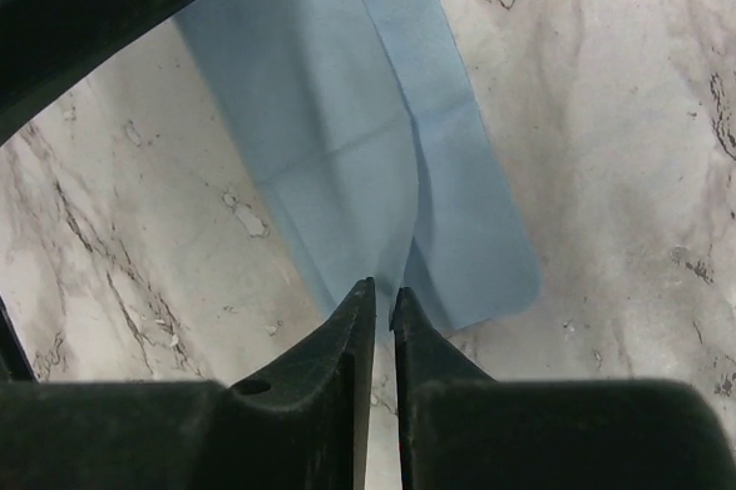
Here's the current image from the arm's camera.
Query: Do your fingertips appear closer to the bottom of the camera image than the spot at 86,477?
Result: No.
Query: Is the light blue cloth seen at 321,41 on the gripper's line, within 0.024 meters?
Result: No
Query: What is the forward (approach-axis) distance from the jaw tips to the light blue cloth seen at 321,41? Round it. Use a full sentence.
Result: Only counting the approach direction, the light blue cloth seen at 321,41 is forward of the fingertip plane by 5 centimeters.
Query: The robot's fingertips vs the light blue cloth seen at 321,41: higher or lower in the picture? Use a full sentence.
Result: The robot's fingertips are lower in the picture.
